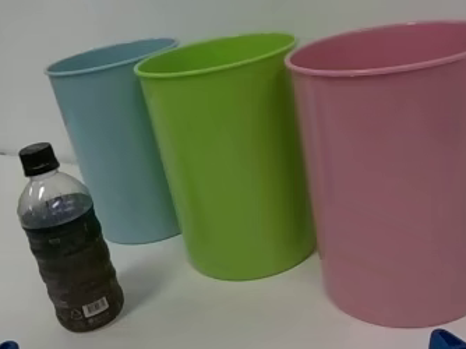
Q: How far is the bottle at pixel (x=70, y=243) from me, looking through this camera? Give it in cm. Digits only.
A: 49.5
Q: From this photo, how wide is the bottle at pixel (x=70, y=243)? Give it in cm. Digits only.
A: 6.5
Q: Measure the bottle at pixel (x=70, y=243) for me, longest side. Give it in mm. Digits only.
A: 185
